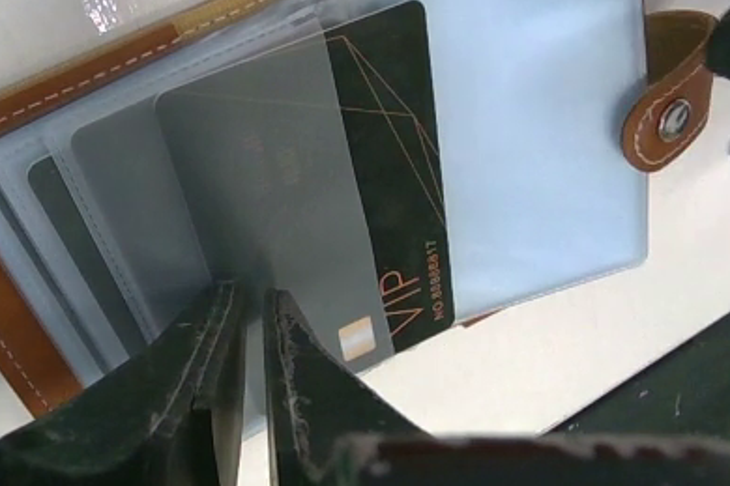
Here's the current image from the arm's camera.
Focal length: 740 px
Q: Is the pointing axis of your fingers within 5 centimeters of the grey card @ (236, 182)? Return a boolean.
A: true
Q: Estimate the distance between the fingertips and the card holder @ (545, 60). Answer in cm.
A: 7.7 centimeters
Q: Quick check: fingertips to the grey card @ (236, 182), along the approach axis, how far, in cm?
A: 1.0 centimeters
